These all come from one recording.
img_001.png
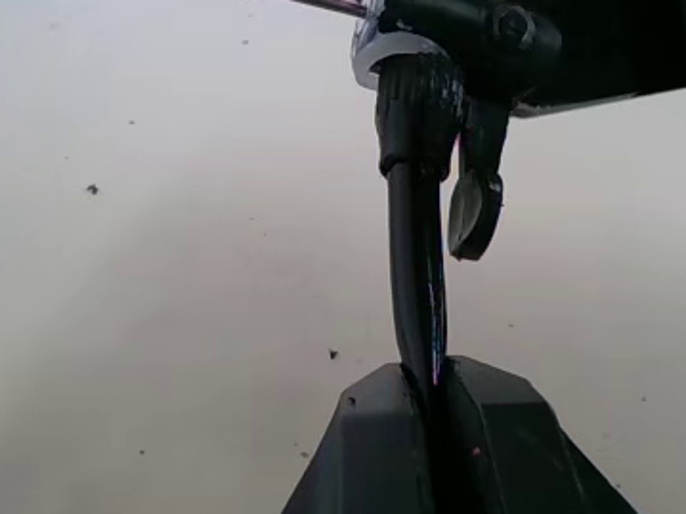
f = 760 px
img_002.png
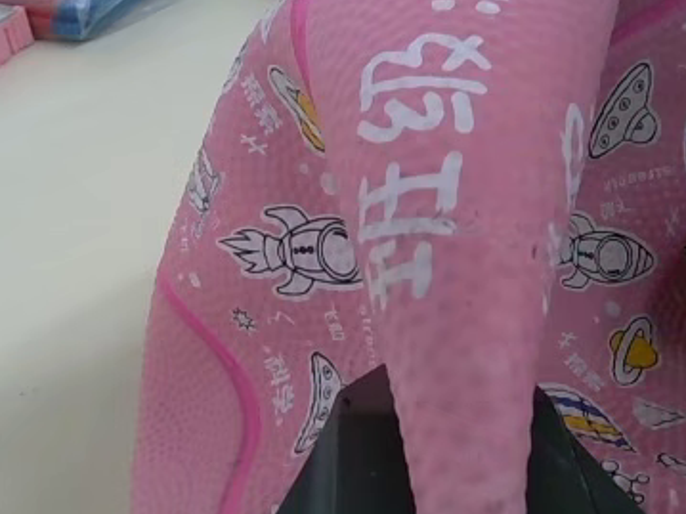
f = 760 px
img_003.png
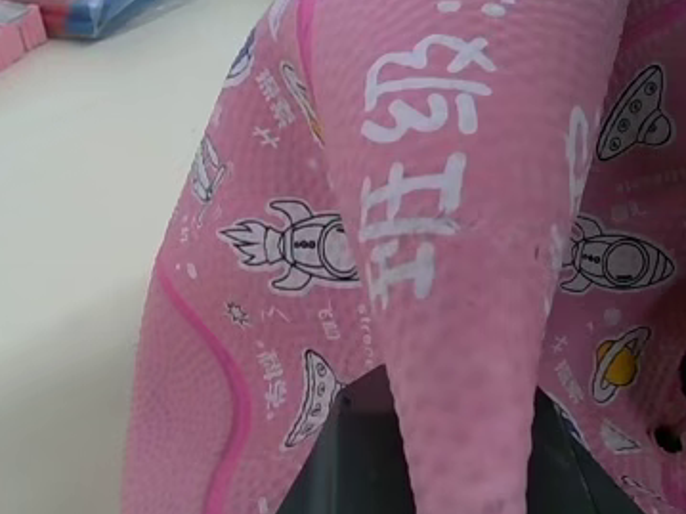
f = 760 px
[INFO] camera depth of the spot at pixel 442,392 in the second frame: 6 cm.
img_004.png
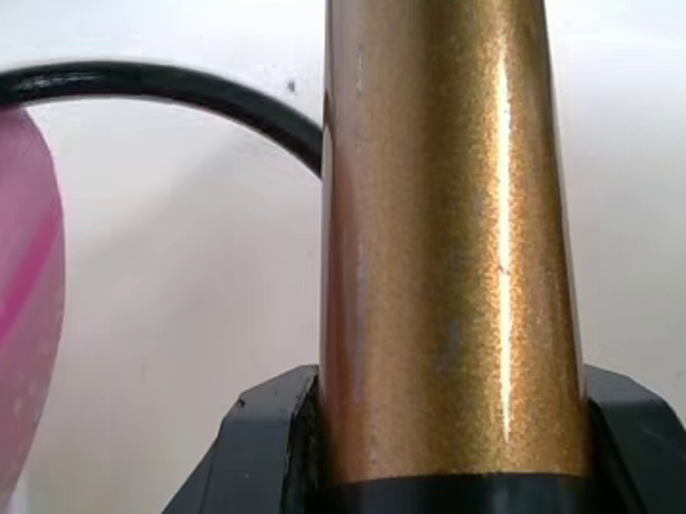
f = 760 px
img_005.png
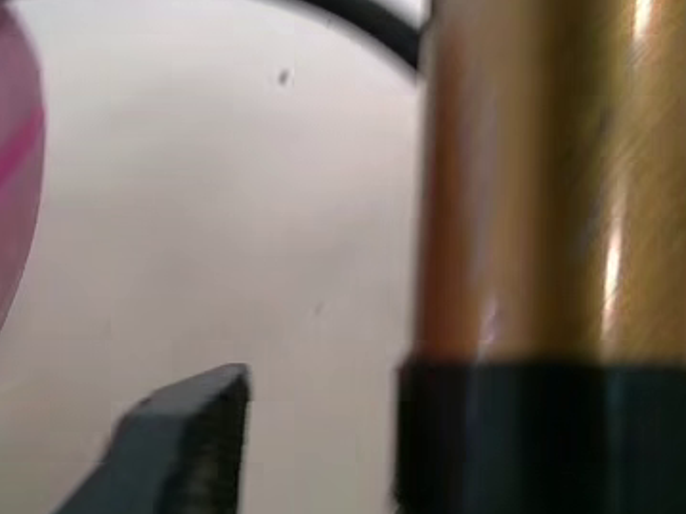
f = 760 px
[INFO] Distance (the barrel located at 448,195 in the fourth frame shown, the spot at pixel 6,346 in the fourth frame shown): 9 cm.
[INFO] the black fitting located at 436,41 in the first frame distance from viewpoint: 11 cm.
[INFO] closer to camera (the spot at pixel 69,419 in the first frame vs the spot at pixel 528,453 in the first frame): The spot at pixel 528,453 in the first frame.
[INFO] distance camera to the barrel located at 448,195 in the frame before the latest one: 8 cm.
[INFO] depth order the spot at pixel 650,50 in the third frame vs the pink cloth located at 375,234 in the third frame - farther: The spot at pixel 650,50 in the third frame.
